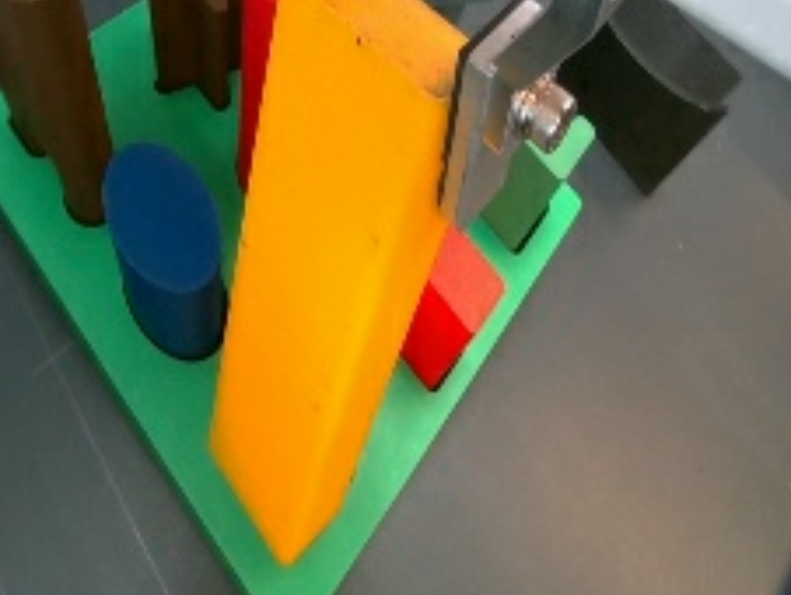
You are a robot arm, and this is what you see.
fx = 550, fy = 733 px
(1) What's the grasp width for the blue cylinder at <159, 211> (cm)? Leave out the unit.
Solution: 3.5
